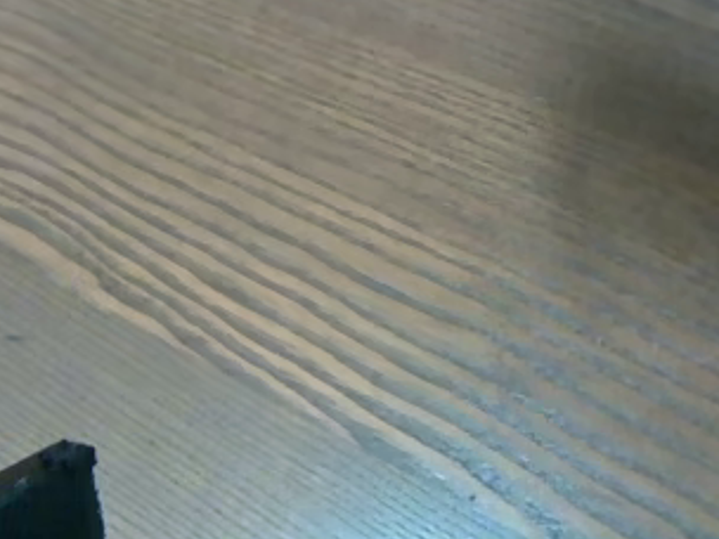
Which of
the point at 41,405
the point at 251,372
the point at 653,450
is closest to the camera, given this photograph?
the point at 653,450

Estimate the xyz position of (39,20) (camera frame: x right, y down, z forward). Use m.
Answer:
(-0.147, -0.116, 0.367)

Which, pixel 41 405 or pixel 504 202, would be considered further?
pixel 41 405

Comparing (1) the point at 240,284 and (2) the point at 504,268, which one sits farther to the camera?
(1) the point at 240,284

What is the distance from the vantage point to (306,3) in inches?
12.83

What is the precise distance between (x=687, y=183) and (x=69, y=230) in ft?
0.831

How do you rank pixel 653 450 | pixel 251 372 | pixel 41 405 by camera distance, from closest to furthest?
pixel 653 450 < pixel 251 372 < pixel 41 405

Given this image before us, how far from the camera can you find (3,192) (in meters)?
0.357

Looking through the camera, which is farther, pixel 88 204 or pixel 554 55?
pixel 88 204

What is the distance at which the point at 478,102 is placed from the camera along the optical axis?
295mm

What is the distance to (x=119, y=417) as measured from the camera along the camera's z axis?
32.2 centimetres

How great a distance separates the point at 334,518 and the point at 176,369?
0.283ft

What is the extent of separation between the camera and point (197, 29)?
0.340 metres

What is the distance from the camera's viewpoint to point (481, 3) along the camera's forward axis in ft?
0.987

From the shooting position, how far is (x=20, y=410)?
336 millimetres

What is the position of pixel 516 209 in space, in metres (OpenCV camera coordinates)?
(0.059, -0.023, 0.284)

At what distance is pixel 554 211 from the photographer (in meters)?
0.280

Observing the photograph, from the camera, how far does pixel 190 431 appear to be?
31.1cm

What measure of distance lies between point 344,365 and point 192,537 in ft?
0.282

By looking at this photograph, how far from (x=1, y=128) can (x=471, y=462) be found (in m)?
0.256

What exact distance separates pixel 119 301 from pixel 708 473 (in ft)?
0.772

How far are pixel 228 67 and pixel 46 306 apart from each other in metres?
0.126

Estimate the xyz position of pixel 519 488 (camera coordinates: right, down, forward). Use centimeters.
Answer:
(5.6, 7.6, 26.9)
